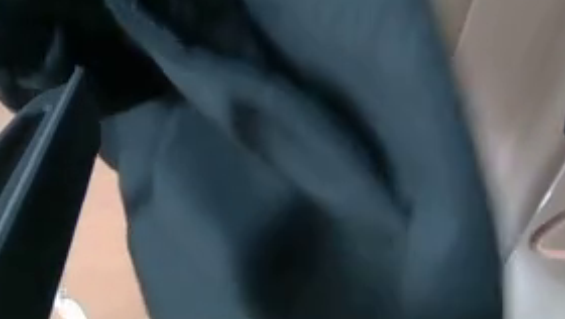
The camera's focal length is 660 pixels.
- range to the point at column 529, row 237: 102.5 centimetres
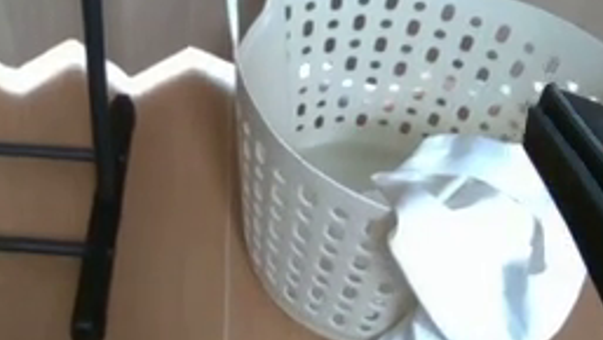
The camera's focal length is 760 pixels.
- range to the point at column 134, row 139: 113.3 centimetres
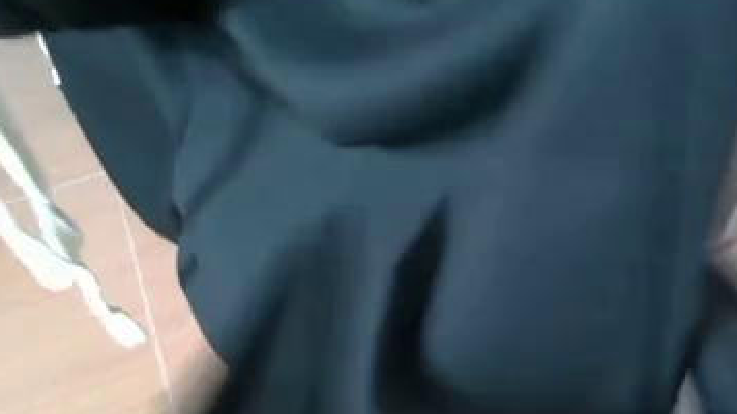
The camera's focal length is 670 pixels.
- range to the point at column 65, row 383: 133.7 centimetres
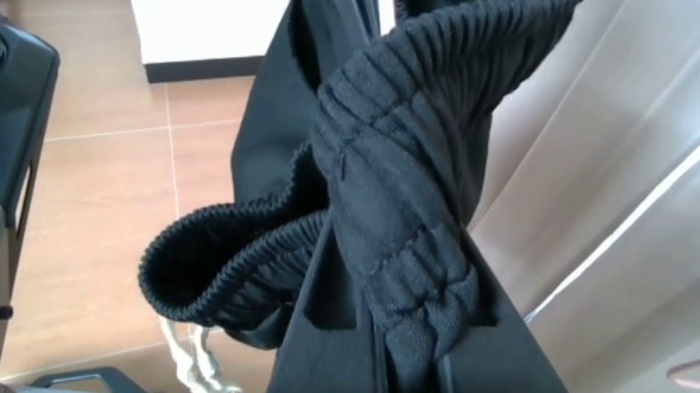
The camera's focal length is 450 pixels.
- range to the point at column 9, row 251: 36.4 centimetres
